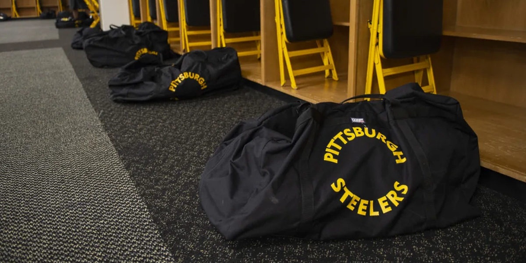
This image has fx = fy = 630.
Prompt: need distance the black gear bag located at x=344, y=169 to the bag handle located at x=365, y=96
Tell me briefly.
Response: Around 0.29 m, point to point.

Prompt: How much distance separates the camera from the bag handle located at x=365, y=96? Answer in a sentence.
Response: That's 2.13 m.

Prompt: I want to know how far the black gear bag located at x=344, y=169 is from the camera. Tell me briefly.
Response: Maybe 1.99 m.

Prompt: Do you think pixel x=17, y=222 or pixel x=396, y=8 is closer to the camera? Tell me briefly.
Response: Pixel x=17, y=222, I think.

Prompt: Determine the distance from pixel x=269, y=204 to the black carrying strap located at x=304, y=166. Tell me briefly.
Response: About 0.17 m, straight-line.

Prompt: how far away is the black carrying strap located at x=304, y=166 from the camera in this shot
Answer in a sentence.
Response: The black carrying strap located at x=304, y=166 sits about 1.97 m away.

